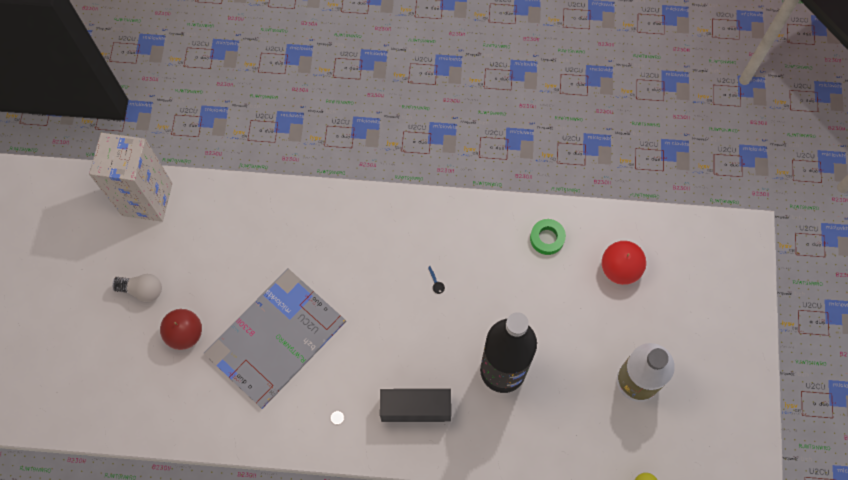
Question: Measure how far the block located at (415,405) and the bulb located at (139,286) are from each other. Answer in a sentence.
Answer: The distance of the block located at (415,405) from the bulb located at (139,286) is about 1.6 feet.

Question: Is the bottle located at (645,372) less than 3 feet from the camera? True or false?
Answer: False

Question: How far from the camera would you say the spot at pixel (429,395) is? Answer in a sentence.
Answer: In camera coordinates, the spot at pixel (429,395) has a depth of 5.3 feet.

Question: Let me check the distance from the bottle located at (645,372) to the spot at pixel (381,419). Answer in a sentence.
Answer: The real-world distance between the bottle located at (645,372) and the spot at pixel (381,419) is approximately 1.4 feet.

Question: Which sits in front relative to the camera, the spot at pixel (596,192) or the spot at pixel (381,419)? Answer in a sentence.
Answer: When the spot at pixel (596,192) and the spot at pixel (381,419) are compared by distance to the camera, the closer is the spot at pixel (381,419).

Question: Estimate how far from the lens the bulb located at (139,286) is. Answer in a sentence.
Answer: The camera is separated from the bulb located at (139,286) by 5.6 feet.

